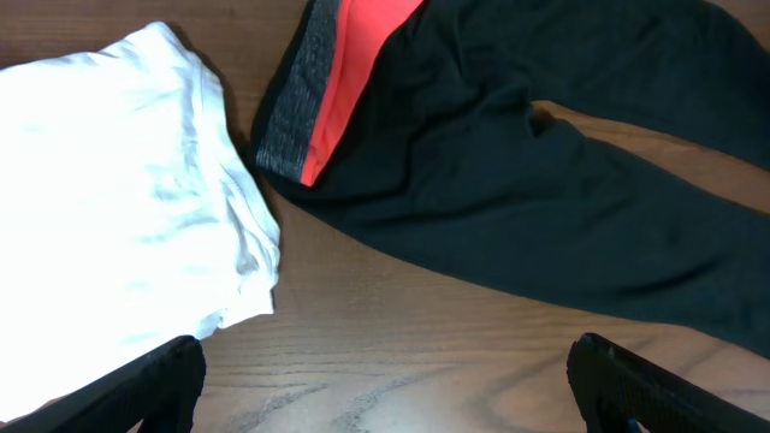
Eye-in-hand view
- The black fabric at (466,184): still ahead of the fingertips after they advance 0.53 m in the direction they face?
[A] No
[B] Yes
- A
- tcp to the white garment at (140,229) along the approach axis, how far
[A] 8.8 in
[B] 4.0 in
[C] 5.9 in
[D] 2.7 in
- C
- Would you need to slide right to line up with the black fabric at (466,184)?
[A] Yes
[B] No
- A
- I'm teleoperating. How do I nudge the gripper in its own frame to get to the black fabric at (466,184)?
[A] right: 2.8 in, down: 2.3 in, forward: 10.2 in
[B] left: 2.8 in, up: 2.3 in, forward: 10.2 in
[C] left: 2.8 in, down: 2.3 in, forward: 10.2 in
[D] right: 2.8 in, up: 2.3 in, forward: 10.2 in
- A
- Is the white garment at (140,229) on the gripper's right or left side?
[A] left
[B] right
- A
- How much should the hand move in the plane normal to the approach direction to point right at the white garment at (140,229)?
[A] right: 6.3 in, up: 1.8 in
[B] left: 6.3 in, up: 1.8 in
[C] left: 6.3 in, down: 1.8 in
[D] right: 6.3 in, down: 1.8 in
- C
